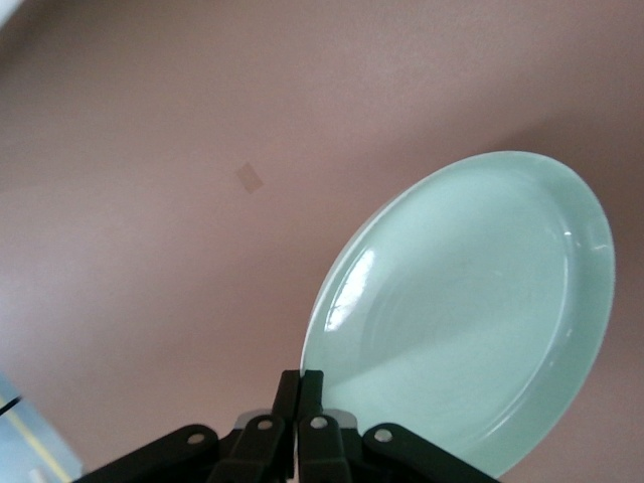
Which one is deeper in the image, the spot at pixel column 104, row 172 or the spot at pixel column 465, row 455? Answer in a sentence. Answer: Ranking the spot at pixel column 465, row 455 and the spot at pixel column 104, row 172 by depth, the farther comes out as the spot at pixel column 104, row 172.
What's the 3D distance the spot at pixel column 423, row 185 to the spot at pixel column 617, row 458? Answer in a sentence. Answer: Taking depth into account, the spot at pixel column 423, row 185 and the spot at pixel column 617, row 458 are 18.8 inches apart.
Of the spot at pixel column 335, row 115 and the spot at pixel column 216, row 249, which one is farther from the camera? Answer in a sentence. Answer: Measured from the camera, the farther of the spot at pixel column 216, row 249 and the spot at pixel column 335, row 115 is the spot at pixel column 216, row 249.
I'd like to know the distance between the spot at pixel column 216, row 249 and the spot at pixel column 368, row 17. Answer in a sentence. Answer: The Euclidean distance from the spot at pixel column 216, row 249 to the spot at pixel column 368, row 17 measures 11.8 inches.
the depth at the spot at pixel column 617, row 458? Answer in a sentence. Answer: The spot at pixel column 617, row 458 lies at roughly 17.0 inches from the camera.
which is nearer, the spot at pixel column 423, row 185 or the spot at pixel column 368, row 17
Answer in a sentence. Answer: The nearer to the camera, of the spot at pixel column 423, row 185 and the spot at pixel column 368, row 17, is the spot at pixel column 423, row 185.
